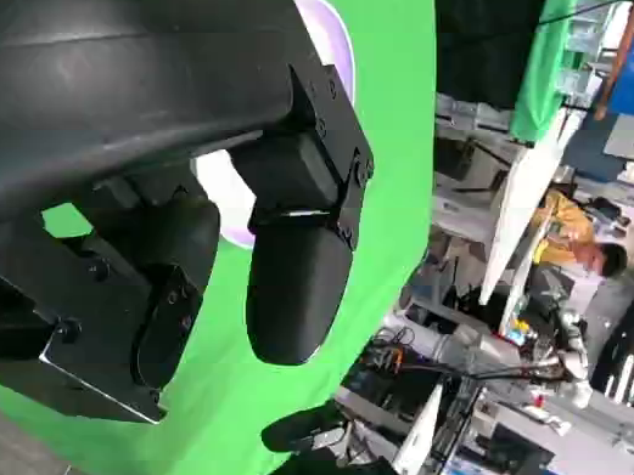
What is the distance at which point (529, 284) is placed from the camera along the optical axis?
2678 mm

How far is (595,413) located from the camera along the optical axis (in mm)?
2444

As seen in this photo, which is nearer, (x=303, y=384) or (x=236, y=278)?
(x=236, y=278)

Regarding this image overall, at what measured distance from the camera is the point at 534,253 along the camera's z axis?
2599mm

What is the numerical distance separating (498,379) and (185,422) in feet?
8.182

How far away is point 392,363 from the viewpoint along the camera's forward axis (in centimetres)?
271.4

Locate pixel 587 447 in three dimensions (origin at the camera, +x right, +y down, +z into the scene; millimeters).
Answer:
(1481, 1161, 2621)

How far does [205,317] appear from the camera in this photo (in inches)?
15.74

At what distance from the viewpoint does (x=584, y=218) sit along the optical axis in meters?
2.609

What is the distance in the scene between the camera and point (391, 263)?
0.758 meters

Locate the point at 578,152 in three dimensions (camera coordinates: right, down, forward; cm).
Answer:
(89.7, -29.4, 166.9)

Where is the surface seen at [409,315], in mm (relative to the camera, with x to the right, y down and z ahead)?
(599, 510, 3136)

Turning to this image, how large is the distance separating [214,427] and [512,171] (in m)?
0.932

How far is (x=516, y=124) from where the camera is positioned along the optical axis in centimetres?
101.0

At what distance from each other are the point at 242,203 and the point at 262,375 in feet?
0.747

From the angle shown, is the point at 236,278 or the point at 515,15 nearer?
the point at 236,278

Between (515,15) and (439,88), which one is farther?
(439,88)

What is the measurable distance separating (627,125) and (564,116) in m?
0.158

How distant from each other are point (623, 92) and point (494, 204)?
0.404m

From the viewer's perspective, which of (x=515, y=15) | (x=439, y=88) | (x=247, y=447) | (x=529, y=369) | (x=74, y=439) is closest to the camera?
(x=74, y=439)

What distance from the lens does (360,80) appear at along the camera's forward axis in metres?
0.491

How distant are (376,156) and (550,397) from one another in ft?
7.974

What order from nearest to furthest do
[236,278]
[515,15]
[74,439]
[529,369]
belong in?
[74,439], [236,278], [515,15], [529,369]
